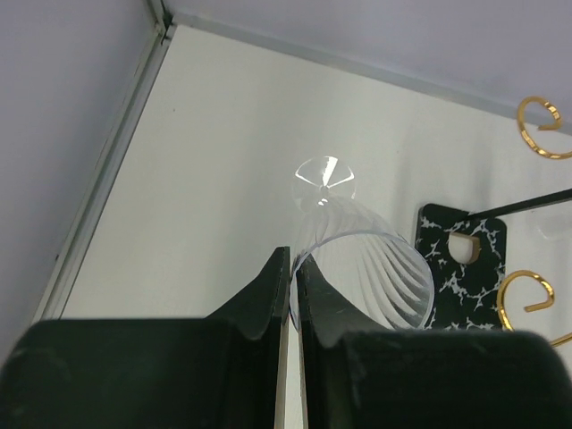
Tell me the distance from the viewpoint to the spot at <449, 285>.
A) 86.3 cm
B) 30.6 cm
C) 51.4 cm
C)

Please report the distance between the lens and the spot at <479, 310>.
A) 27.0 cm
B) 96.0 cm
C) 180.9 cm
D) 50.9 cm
D)

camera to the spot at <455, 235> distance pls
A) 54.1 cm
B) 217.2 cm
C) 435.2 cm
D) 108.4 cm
A)

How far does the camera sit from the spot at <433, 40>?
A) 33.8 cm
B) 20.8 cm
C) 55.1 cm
C)

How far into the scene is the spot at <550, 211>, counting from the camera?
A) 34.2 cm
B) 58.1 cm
B)

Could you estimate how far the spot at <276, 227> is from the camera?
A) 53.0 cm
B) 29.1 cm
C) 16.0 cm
A)

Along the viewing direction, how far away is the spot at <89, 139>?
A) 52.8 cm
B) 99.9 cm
A)

